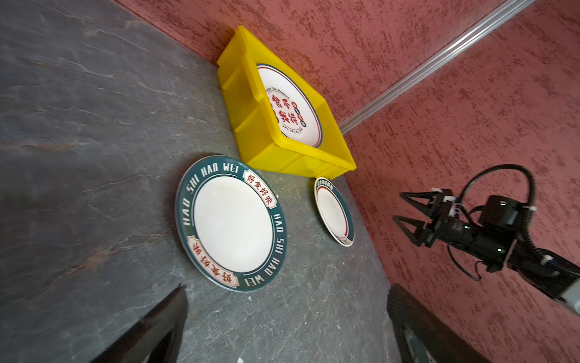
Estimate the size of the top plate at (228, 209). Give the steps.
Actual size ≈ 17.6 cm
Opposite edges: (203, 157), (257, 288)
Size in pixels = sqrt((257 - 203)^2 + (288 - 157)^2) = 142 px
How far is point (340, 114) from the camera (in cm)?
83.1
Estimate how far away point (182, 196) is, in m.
0.23
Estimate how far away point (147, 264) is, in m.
0.20
